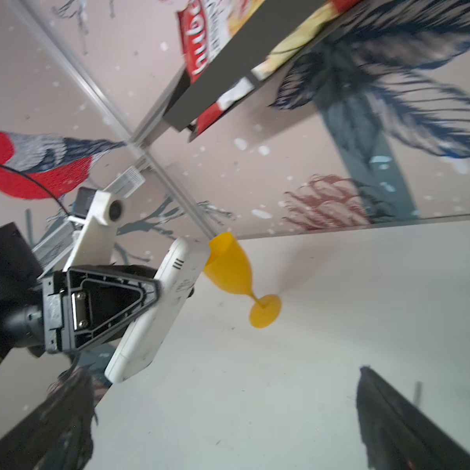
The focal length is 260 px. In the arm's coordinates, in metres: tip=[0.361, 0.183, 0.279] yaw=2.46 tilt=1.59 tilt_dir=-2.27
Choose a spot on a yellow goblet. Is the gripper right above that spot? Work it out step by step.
Yellow goblet: pixel (228, 266)
Spot straight below the gripper: below the picture
Offset right in the picture ≈ -0.079 m
Offset up in the picture ≈ 0.311 m
Picture right, in the arm's axes = (cos(yaw), sin(yaw)) = (cos(2.46), sin(2.46)) = (-0.777, 0.630)
Picture up, in the arm's axes = (-sin(yaw), cos(yaw)) = (-0.630, -0.777)
Move = offset right × picture right + offset up × picture up = -0.079 × (-0.777, 0.630) + 0.311 × (-0.630, -0.777) = (-0.135, -0.291) m
New position = tip + move = (0.361, 0.183) + (-0.135, -0.291) = (0.226, -0.108) m
Length of the move = √((-0.135)² + (-0.291)²) = 0.321 m
Lined up (within 0.02 m)? 0.321 ≥ 0.02, so no
